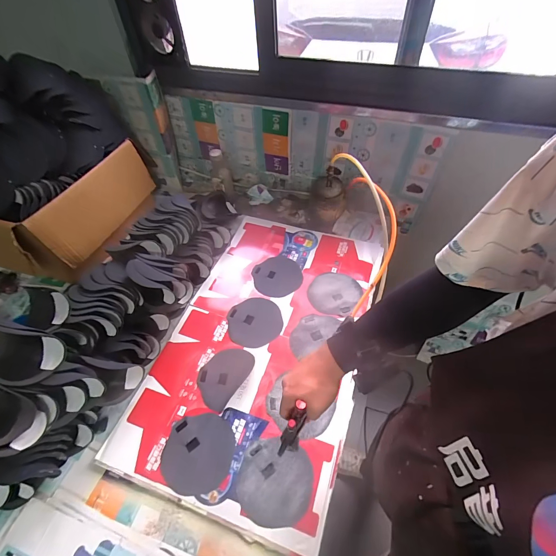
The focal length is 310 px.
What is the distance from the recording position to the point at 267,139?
3.498 feet

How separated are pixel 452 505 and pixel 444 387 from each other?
0.14m

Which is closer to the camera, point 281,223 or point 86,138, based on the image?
point 86,138

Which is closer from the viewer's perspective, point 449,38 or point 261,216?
point 261,216

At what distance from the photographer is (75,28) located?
1.06 metres

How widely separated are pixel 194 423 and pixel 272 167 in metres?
0.89

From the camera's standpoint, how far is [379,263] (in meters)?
0.95

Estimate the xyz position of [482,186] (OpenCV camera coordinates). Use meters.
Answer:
(0.636, -0.286, 0.961)

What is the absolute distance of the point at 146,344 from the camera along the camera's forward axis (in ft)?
2.47

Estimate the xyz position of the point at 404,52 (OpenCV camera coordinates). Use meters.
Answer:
(0.329, -0.586, 0.805)

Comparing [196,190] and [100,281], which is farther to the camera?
[196,190]

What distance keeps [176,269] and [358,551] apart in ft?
3.90

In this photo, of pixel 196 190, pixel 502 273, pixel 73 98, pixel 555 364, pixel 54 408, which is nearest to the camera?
pixel 555 364

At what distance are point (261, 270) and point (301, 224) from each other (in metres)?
0.26

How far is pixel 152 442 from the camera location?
65.8cm

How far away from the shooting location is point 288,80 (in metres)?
0.87

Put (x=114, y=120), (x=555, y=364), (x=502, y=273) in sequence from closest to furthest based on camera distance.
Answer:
(x=555, y=364) → (x=502, y=273) → (x=114, y=120)

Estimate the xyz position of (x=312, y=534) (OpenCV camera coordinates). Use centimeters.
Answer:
(6.3, 46.2, 55.7)

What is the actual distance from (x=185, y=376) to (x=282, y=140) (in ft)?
2.65

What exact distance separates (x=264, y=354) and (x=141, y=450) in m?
0.33

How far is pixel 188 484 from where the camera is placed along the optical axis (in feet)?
2.01

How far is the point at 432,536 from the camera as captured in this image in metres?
0.34

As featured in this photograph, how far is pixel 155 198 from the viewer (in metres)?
1.28
